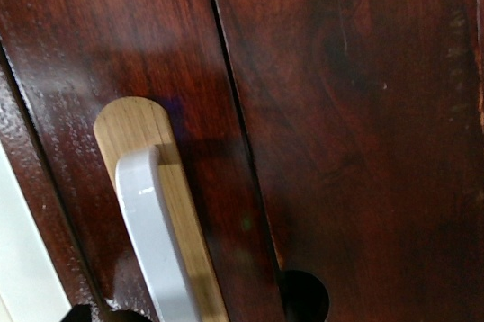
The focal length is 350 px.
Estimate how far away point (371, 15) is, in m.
0.134
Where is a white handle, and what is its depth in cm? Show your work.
Location: (140, 196)
Opposite edges: (145, 279), (184, 269)
Apparent size = sqrt((184 - 145)^2 + (279 - 269)^2) = 40 px
True size: about 1.4 cm
Depth = focal length * true size / apparent size = 350 * 1.4 / 40 = 12.2 cm
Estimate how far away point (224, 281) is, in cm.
16.0
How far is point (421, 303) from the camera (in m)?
0.169
